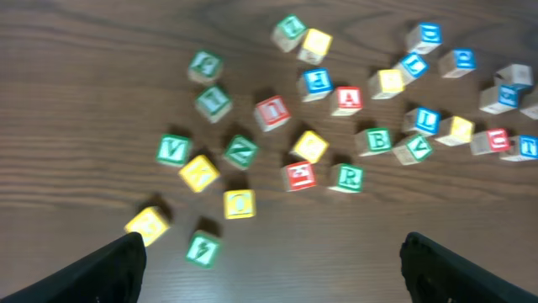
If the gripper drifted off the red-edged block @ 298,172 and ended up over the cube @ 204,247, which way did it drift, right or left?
left
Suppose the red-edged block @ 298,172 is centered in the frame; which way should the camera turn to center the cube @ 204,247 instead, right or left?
left
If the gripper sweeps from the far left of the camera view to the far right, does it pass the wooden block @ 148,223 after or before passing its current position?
before
